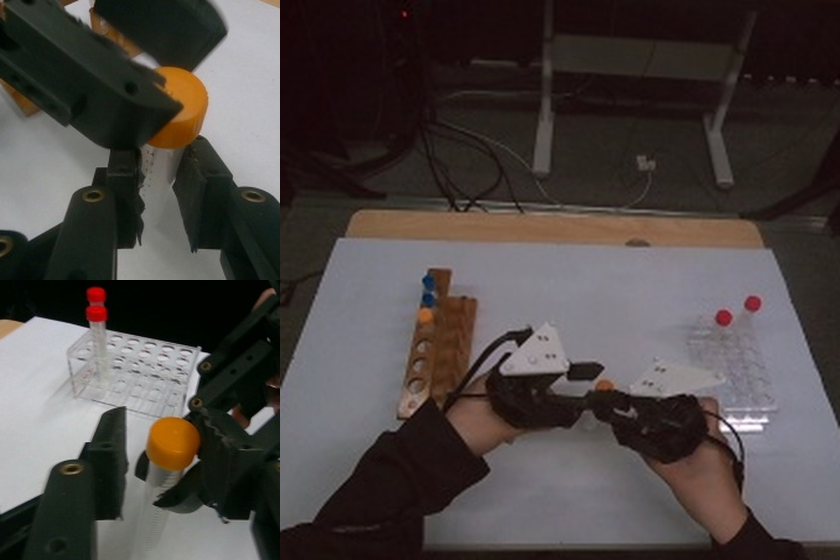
The distance between the lens and the spot at pixel 51,167 is 0.242 m.
Between the spot at pixel 88,250 and the spot at pixel 13,178, the one that comes first in depth is the spot at pixel 88,250.
From the viewpoint of this photo, the spot at pixel 75,206 is 0.067 m away.
The depth of the spot at pixel 203,206 is 0.076 m.
In the real scene, the spot at pixel 88,250 and the spot at pixel 203,206 are separated by 0.037 m, point to point.
The range from the camera to the spot at pixel 248,181 is 0.234 m.
As the crow flies, the spot at pixel 75,206 to the spot at pixel 51,167 is 0.187 m.
